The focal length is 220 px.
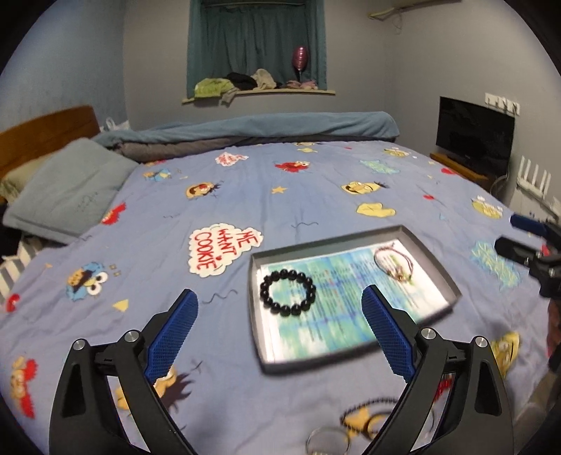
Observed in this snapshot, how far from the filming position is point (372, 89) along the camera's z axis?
6.525 feet

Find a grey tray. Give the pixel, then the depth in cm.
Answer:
(442, 268), 27.3 cm

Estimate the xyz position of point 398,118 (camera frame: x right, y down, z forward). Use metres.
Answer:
(1.307, -1.261, 1.903)

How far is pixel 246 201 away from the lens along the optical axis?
565mm

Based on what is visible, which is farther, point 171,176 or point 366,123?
point 366,123

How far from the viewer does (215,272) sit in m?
0.357

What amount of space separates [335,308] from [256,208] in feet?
1.079

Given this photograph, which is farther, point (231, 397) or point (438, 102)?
point (438, 102)

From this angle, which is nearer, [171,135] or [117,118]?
[171,135]

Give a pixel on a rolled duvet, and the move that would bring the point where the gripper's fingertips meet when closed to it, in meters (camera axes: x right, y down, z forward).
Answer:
(266, 126), offset (-0.077, -0.601, 0.939)

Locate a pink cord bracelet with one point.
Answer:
(395, 261)

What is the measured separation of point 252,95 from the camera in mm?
1890

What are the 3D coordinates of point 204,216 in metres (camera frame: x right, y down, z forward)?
(-0.187, -0.036, 0.509)

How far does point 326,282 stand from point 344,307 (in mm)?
53

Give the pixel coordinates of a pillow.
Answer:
(70, 189)

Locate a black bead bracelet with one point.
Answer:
[288, 292]

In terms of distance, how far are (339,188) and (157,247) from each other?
0.506m

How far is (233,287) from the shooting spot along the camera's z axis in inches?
12.94

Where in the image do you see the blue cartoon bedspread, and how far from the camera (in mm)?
(245, 195), 596 mm

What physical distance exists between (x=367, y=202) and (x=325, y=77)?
2117 mm

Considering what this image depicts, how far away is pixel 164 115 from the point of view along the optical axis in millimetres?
1773

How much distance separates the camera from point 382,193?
574mm

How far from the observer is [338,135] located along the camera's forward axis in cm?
110.7
